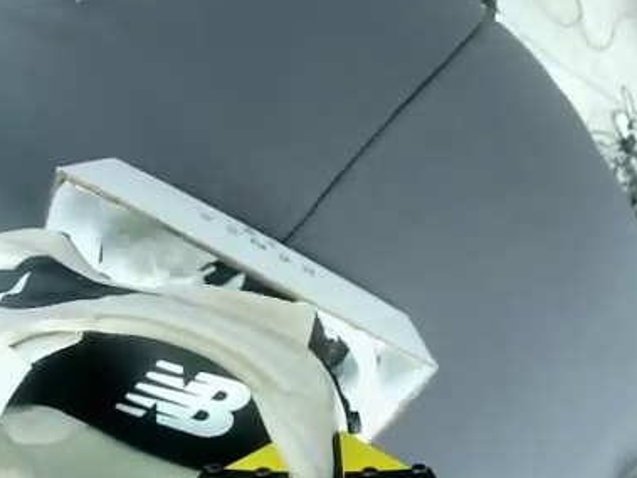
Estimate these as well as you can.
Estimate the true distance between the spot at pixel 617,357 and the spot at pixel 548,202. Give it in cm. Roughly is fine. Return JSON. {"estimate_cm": 37}
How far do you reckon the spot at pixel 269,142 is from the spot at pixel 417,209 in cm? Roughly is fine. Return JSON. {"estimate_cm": 16}
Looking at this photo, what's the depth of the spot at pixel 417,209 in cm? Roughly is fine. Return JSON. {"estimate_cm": 36}
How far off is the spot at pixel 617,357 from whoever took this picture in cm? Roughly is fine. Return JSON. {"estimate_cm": 45}
